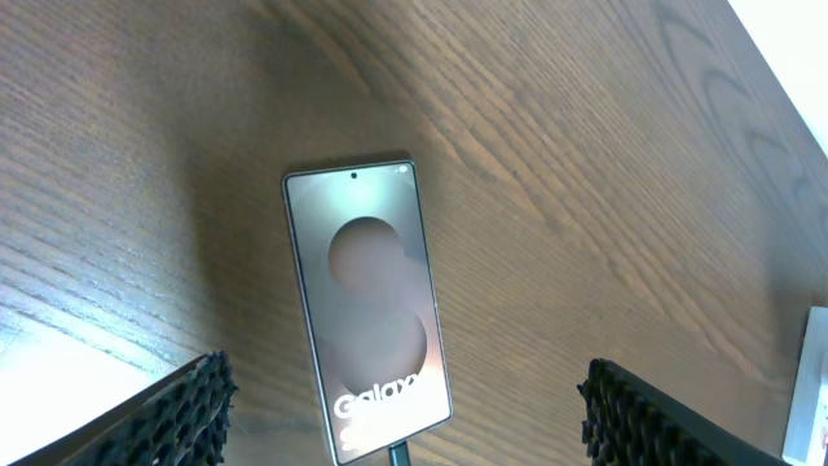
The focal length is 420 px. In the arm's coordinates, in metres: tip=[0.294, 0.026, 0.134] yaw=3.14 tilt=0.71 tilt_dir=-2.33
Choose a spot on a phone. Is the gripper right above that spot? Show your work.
Phone: at (355, 215)
Spot straight below the gripper: (274, 306)
Error right in the image: about 0.039 m
Error up in the image: about 0.048 m
Image right, in the arm's axes = (cos(yaw), sin(yaw)) = (cos(3.14), sin(3.14)) = (-1.000, 0.002)
Image up, in the arm's axes = (-sin(yaw), cos(yaw)) = (-0.002, -1.000)
Move = error right * image right + error up * image up = 0.039 * (-1.000, 0.002) + 0.048 * (-0.002, -1.000) = (-0.039, -0.048) m
New position = tip + move = (0.294, 0.026) + (-0.039, -0.048) = (0.255, -0.022) m
Distance to move = sqrt((-0.039)^2 + (-0.048)^2) = 0.062 m
Lined up (within 0.02 m)? 0.062 >= 0.02, so no
